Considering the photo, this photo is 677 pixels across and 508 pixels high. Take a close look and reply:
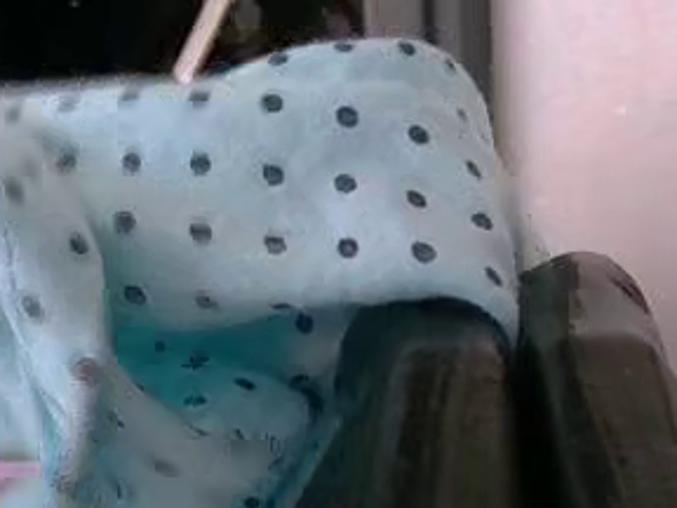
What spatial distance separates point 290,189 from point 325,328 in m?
0.01

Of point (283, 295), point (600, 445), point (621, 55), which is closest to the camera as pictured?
point (600, 445)

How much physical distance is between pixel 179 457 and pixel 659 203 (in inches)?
24.89

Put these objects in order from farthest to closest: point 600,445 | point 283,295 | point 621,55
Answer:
point 621,55 → point 283,295 → point 600,445

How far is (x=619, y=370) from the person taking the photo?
0.230 feet

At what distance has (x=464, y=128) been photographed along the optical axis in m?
0.09

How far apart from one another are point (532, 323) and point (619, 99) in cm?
61.6

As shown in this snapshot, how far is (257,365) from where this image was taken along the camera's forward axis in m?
0.09

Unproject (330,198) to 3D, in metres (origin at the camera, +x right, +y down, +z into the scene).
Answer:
(-0.001, -0.005, 0.084)

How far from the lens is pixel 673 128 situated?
0.64 meters

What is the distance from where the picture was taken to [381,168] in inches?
3.31

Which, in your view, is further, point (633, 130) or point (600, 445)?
point (633, 130)

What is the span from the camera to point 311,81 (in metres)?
0.09

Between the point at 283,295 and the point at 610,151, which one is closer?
the point at 283,295

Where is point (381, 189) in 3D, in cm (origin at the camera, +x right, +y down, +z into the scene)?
(0.4, -0.6, 8.3)

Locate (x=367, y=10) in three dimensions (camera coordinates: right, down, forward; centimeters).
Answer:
(2.2, -17.5, 68.0)

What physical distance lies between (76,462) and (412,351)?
35 mm

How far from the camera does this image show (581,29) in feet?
2.13

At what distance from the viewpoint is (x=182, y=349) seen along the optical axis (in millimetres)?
95

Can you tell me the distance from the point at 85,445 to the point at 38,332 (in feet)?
0.04

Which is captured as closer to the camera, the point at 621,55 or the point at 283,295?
the point at 283,295

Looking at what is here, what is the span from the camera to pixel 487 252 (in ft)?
0.27

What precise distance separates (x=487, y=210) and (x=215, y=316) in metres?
0.03
